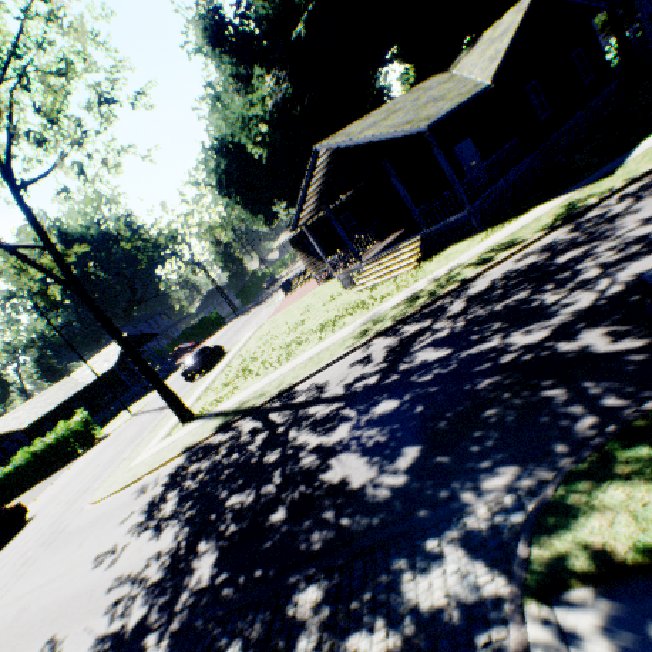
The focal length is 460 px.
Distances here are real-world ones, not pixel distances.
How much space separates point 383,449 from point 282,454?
3500 millimetres

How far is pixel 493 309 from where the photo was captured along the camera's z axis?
10614 mm

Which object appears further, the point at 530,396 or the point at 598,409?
the point at 530,396

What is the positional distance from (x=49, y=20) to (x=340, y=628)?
2287cm

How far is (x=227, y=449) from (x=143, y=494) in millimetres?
3930

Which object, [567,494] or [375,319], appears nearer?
[567,494]

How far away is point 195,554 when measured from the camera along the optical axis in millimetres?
8770

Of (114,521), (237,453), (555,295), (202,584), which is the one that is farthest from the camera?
(114,521)

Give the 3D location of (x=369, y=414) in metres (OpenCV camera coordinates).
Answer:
(0.94, 1.93, 9.60)

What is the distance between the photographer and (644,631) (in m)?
3.12

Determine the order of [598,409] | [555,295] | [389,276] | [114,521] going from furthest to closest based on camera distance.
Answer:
[389,276] → [114,521] → [555,295] → [598,409]

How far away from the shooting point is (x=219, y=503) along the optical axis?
10.3 m

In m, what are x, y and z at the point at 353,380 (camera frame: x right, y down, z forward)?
(0.76, 1.52, 12.20)

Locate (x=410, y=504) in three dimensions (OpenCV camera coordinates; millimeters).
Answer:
(1186, 2506, 6129)

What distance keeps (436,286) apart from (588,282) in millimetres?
6349

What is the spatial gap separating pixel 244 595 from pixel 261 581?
1.06ft

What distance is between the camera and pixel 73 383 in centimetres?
5348

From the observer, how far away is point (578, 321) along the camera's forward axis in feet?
25.6

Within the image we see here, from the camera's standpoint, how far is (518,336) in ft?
28.3

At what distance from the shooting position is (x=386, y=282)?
2148cm

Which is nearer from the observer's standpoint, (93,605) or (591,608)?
(591,608)

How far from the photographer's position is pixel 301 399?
13654 mm

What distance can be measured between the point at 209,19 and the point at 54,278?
2473 cm
